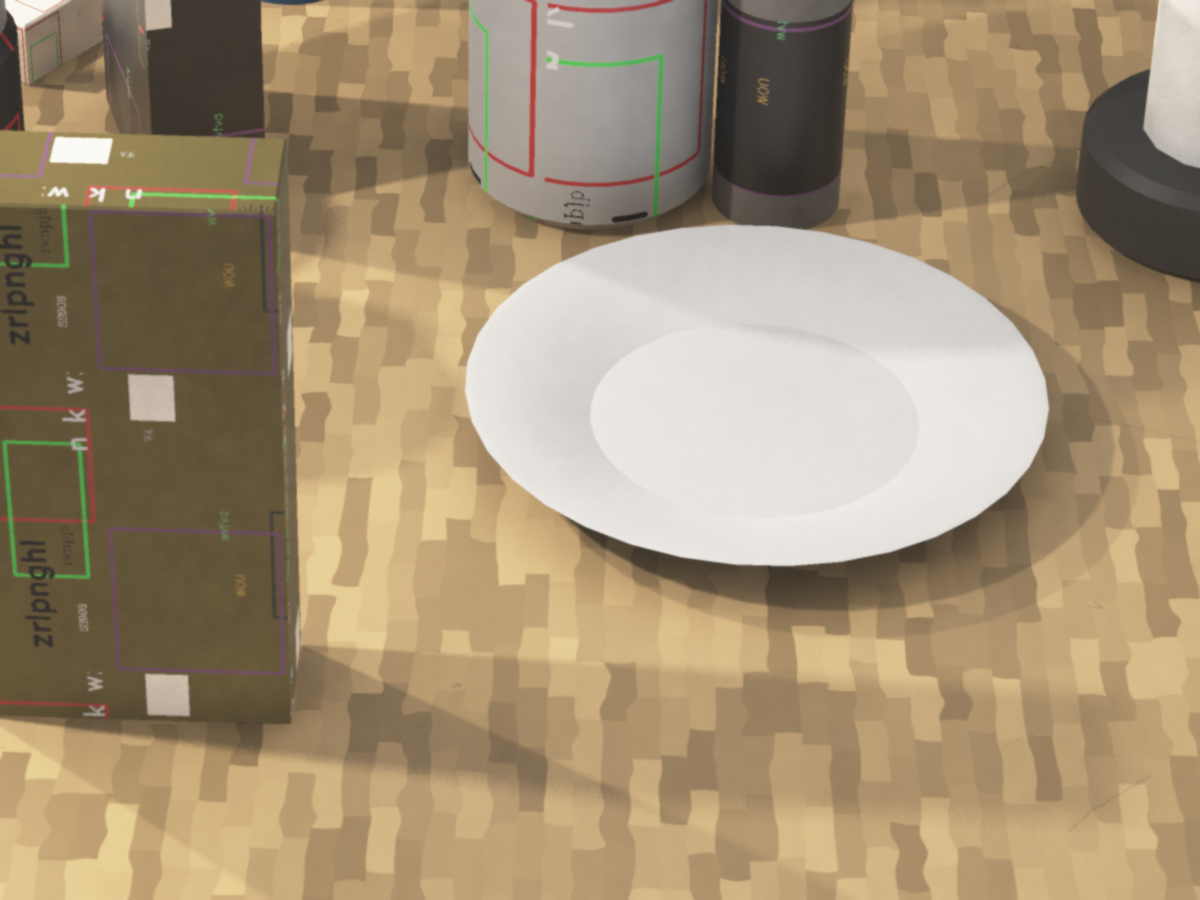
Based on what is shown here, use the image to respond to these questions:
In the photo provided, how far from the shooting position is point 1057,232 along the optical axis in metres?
1.41

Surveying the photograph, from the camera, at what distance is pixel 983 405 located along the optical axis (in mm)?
1299

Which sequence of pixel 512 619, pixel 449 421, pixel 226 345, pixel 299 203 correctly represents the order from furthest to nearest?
1. pixel 299 203
2. pixel 449 421
3. pixel 512 619
4. pixel 226 345

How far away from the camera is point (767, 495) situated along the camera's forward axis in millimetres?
1270

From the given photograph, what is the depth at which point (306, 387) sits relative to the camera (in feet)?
4.33

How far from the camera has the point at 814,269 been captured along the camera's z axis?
4.460ft

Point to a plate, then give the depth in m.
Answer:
[756, 395], 1.314 m

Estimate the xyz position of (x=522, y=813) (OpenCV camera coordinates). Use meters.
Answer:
(-0.022, 0.105, 1.151)

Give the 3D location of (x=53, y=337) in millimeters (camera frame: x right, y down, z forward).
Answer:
(-151, -31, 1098)

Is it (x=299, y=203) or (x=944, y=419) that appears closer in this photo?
(x=944, y=419)

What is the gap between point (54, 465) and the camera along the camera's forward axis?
1.12 meters

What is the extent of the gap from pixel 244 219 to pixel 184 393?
0.202 ft

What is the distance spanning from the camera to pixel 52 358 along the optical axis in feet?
3.62

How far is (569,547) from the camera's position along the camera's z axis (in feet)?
4.11

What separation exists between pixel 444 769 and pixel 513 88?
0.30m

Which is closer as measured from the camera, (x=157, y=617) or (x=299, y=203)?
(x=157, y=617)

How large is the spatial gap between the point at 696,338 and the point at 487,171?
112 millimetres

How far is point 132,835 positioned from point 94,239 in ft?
0.59
